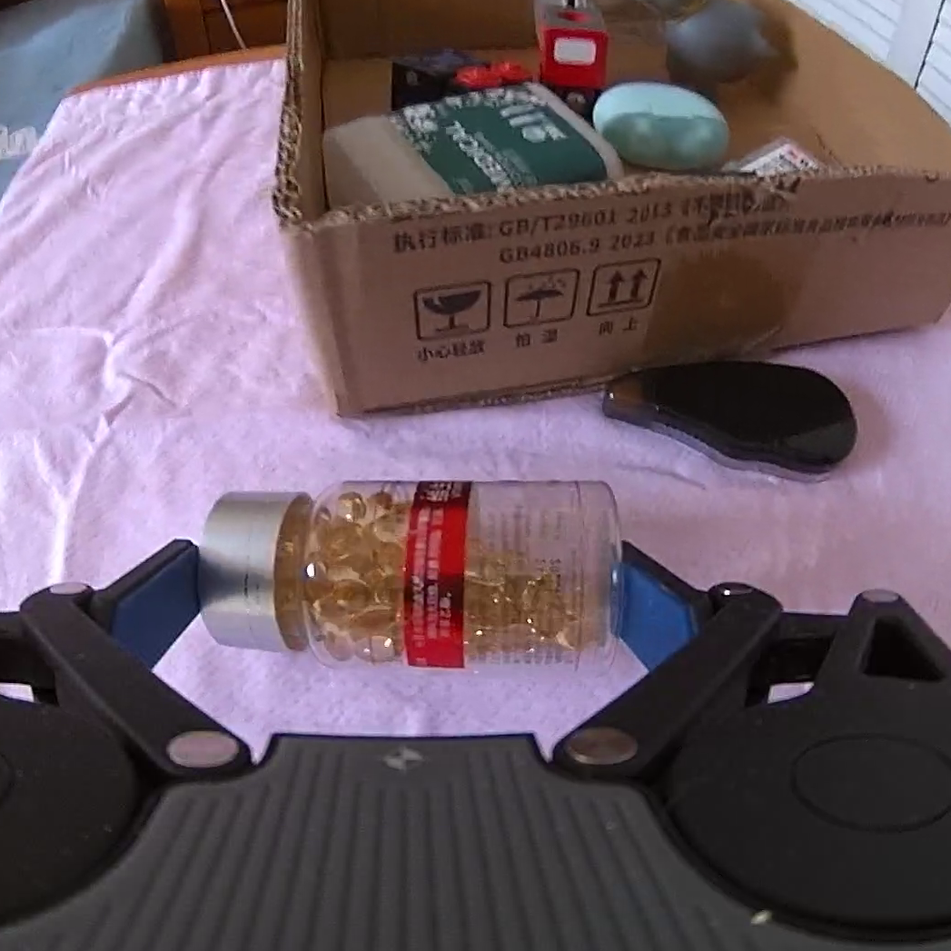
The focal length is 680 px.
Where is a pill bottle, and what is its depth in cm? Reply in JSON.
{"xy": [416, 570], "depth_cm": 12.5}
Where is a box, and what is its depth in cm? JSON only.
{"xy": [663, 288], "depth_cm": 17.7}
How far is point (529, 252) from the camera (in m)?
0.161
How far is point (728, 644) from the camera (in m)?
0.078
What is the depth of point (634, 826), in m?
0.048
